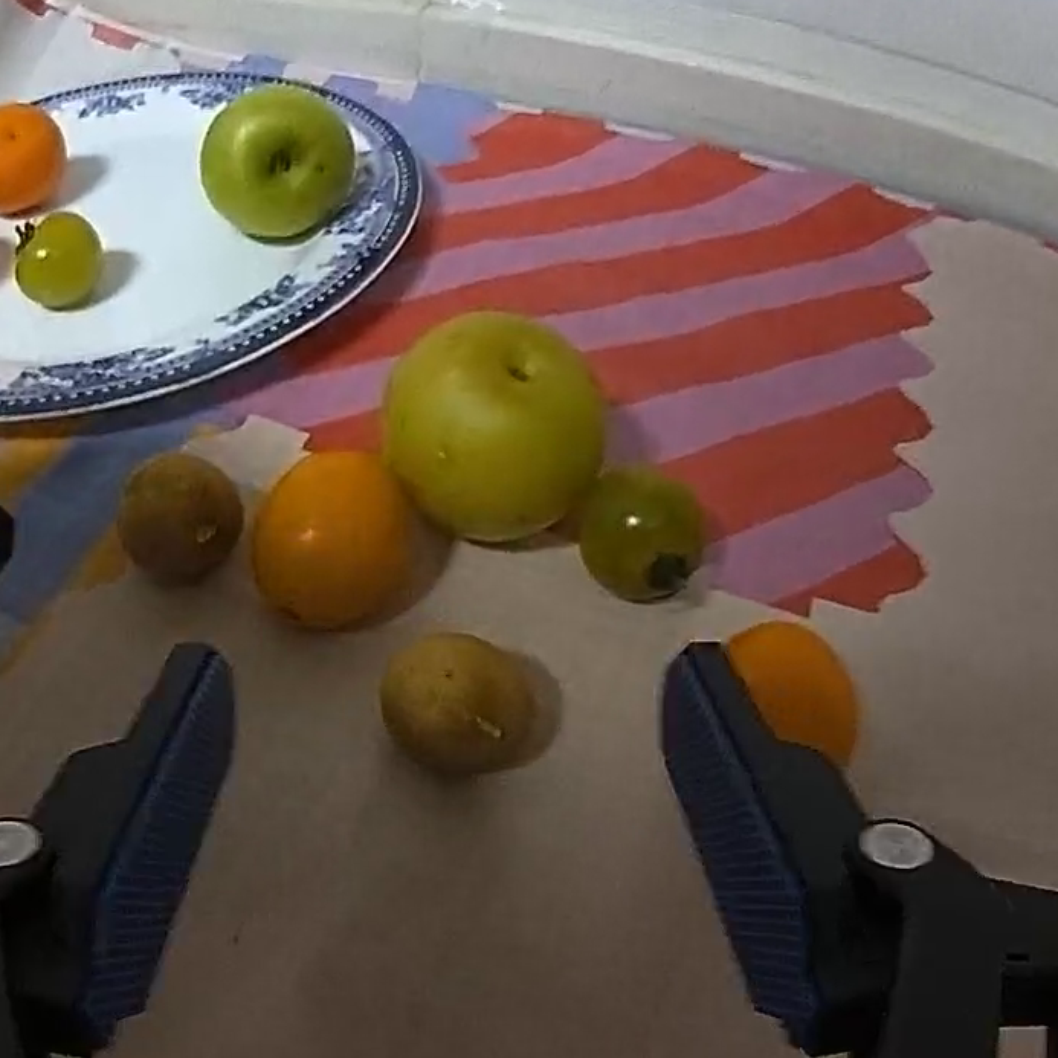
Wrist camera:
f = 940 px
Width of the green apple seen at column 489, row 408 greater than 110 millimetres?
no
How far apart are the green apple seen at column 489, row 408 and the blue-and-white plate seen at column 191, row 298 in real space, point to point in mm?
133 millimetres
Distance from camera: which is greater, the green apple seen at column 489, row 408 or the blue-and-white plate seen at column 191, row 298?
the blue-and-white plate
